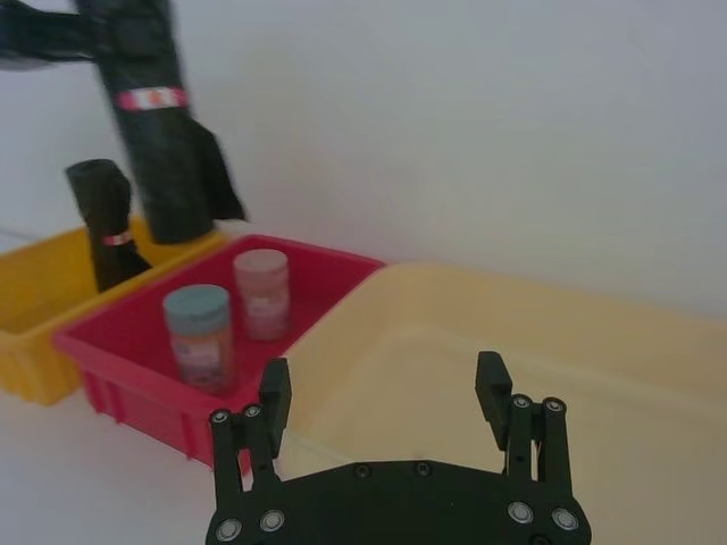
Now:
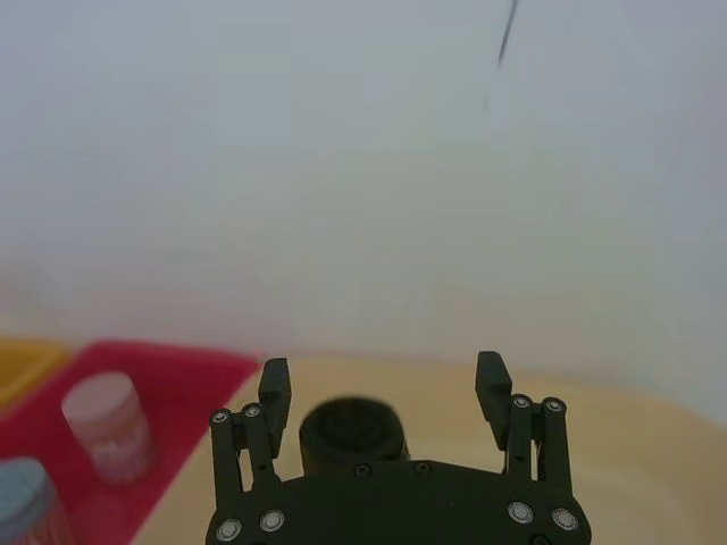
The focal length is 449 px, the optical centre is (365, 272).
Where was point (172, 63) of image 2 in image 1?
out of view
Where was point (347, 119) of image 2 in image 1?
[509, 45]
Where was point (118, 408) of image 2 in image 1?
[276, 270]
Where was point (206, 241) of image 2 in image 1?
[361, 152]
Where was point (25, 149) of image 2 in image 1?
[234, 63]
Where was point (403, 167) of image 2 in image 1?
[552, 91]
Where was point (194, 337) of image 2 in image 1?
[331, 242]
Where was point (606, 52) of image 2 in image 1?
out of view
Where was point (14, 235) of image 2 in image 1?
hidden
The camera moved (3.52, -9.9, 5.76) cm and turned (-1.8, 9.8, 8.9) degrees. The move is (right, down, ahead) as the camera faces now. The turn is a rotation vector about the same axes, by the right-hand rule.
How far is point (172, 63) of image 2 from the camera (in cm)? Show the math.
Same point in image 1: out of view, so can't triangulate
Estimated depth ≈ 30.3 cm
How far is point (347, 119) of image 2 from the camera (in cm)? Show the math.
Same point in image 1: (509, 45)
Lens distortion: small
Without the rotation = (509, 45) rotated by (1.8, -9.8, -8.9) degrees = (393, 21)
Shift in y = 21 − 119 = -98 px
Pixels from centre = 21 − 272 = -251 px
Depth = (focal length × move down − pixels from centre × move ahead) / shift = (449 × (-9.9) − (-251) × 5.76) / (-98) = (-4445.1 − (-1445.76)) / (-98) = -2999.34 / (-98) = 30.6 cm
